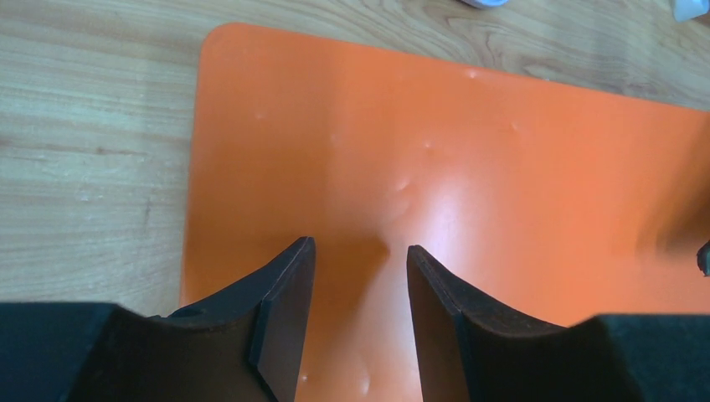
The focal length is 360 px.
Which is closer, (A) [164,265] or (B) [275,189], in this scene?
(B) [275,189]

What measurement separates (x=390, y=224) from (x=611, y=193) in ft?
0.452

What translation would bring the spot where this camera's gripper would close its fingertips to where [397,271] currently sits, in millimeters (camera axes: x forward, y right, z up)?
(20, 17, -13)

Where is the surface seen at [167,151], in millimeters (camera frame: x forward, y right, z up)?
(190, -102, 28)

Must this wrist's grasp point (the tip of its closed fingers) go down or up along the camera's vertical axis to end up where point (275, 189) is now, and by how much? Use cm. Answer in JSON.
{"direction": "up", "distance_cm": 2.5}

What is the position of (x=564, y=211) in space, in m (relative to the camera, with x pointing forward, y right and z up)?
(0.197, 0.112, -0.004)

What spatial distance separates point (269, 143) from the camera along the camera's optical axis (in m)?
0.153

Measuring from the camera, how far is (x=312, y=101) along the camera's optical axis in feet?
0.518

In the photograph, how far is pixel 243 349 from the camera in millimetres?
64

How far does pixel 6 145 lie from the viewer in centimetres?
16.2

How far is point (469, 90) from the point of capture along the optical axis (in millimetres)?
179

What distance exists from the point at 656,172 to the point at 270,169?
0.228 meters

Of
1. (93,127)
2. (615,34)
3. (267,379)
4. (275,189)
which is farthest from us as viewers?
(615,34)

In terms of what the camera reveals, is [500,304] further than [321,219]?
No

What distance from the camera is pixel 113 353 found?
0.035 m

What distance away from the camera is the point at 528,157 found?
19.0cm

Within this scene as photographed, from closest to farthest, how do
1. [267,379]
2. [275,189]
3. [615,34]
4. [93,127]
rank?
[267,379] → [275,189] → [93,127] → [615,34]

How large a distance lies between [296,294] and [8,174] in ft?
0.508

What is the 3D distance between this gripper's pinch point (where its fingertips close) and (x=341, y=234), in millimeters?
15

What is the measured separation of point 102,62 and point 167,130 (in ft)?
0.139

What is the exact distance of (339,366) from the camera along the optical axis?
160mm

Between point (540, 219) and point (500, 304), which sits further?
point (540, 219)

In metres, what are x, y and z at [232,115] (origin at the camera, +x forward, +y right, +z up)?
(0.149, -0.053, 0.037)

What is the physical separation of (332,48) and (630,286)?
0.216 m

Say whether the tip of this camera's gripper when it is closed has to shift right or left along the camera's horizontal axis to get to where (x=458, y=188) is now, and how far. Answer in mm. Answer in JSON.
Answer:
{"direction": "right", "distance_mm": 48}

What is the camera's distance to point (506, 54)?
29.4 cm

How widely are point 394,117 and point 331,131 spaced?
31 mm
